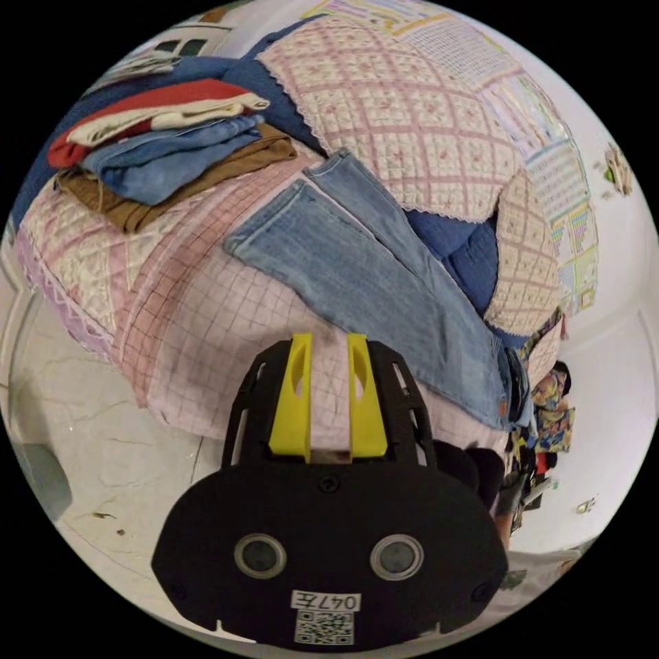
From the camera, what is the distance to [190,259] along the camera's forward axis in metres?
0.18

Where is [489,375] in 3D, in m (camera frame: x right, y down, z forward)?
(0.636, 0.159, 0.621)

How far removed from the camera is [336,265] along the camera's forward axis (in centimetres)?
30.1

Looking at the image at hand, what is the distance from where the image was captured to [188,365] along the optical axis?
0.16m

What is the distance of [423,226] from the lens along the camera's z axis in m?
0.58

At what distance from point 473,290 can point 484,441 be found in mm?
656

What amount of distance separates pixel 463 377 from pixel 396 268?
0.35 metres

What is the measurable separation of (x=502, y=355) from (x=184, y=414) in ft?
4.21

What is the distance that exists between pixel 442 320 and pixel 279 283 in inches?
16.28

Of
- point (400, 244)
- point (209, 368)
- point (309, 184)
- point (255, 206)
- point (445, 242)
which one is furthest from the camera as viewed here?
point (445, 242)

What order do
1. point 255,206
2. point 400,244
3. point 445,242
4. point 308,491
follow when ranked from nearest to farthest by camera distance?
point 308,491
point 255,206
point 400,244
point 445,242

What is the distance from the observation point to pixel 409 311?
38.2 centimetres

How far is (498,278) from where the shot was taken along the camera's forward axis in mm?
658

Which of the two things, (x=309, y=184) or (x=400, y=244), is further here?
(x=400, y=244)

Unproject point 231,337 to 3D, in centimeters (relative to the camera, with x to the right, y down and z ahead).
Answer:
(-10.7, 0.2, 19.1)

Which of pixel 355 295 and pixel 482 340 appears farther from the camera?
pixel 482 340

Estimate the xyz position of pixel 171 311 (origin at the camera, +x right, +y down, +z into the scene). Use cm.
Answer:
(-16.7, -2.6, 15.9)

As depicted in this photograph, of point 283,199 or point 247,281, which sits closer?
point 247,281

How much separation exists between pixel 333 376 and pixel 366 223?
0.36 m

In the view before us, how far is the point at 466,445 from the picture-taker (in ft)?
1.32

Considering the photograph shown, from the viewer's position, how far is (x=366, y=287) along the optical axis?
0.33 metres

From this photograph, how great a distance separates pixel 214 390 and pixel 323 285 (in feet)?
0.64

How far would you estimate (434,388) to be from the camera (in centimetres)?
36.5
